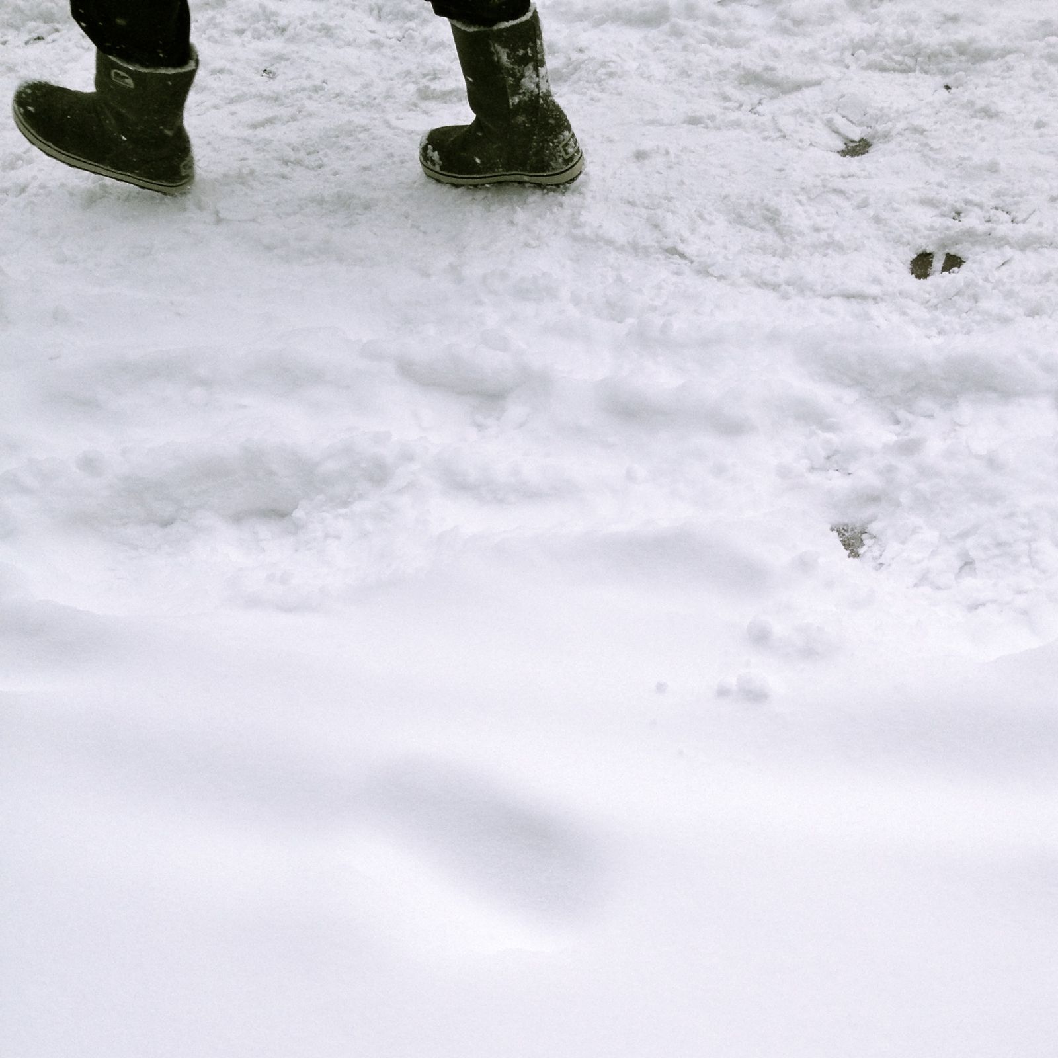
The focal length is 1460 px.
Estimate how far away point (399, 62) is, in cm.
271.6
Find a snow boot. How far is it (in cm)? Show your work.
Pixel: (116, 123)
Opposite edges: (13, 108), (186, 133)
Span in the image = sqrt((186 - 13)^2 + (133 - 108)^2) = 175 px
True span ≈ 28.9 cm
Depth = focal length * true span / span in the image = 1460 * 28.9 / 175 = 241.1 cm
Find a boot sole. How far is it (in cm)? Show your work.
Pixel: (98, 168)
Opposite edges: (12, 116), (181, 192)
Span in the image = sqrt((181 - 12)^2 + (192 - 116)^2) = 185 px
True span ≈ 30.9 cm
Depth = focal length * true span / span in the image = 1460 * 30.9 / 185 = 243.9 cm
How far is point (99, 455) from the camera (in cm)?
202.7
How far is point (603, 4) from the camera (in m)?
2.74
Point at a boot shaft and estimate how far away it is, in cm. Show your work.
Pixel: (143, 98)
Opposite edges: (95, 84), (183, 109)
Span in the image = sqrt((183 - 95)^2 + (109 - 84)^2) = 91 px
True span ≈ 14.7 cm
Depth = focal length * true span / span in the image = 1460 * 14.7 / 91 = 235.8 cm
